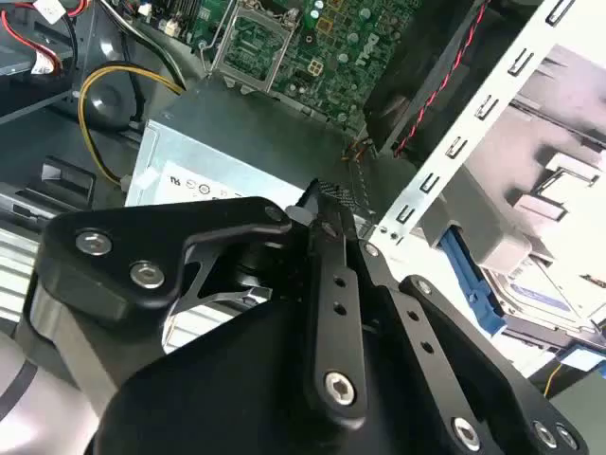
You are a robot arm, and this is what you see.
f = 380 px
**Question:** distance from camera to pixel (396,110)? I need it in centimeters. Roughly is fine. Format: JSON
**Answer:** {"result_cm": 21}

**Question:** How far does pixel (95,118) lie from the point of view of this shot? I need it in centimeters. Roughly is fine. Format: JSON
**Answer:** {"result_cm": 35}

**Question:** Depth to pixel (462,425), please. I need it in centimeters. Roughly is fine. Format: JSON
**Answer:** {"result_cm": 7}

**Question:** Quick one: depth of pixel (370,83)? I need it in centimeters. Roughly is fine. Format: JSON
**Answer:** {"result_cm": 32}

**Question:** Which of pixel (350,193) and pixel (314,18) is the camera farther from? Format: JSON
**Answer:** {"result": "pixel (314,18)"}

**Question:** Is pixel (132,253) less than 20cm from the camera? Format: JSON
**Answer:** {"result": true}

